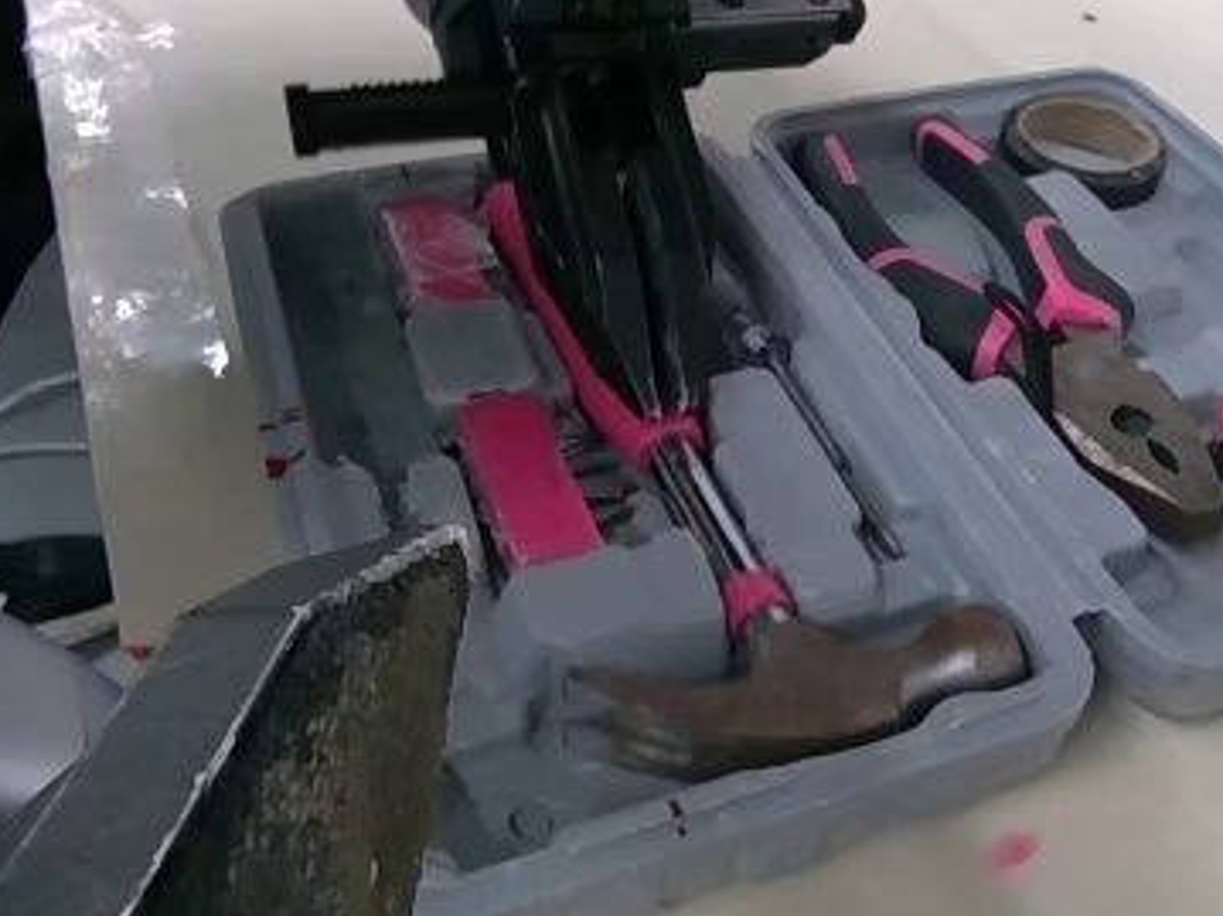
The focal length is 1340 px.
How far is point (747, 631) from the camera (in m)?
0.221
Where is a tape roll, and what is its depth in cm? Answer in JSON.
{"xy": [1085, 137], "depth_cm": 35.0}
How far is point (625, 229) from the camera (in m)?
0.261
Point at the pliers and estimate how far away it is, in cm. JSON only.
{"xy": [1047, 335], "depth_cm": 28.2}
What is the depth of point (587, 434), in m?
0.259
